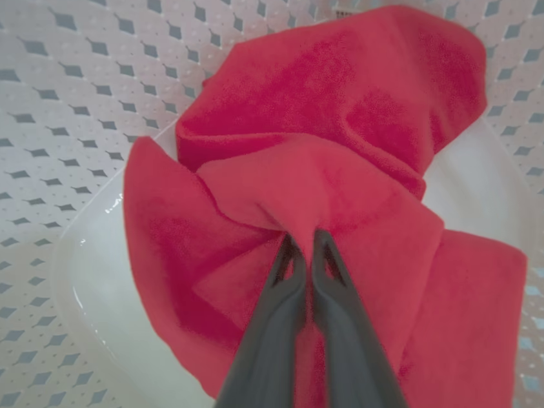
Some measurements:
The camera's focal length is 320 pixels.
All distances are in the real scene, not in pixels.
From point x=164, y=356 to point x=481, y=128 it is 0.233 metres.
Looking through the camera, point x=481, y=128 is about 0.149 metres away.
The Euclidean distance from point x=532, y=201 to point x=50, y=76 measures 0.223 metres.
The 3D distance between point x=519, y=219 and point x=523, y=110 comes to 0.054 metres.
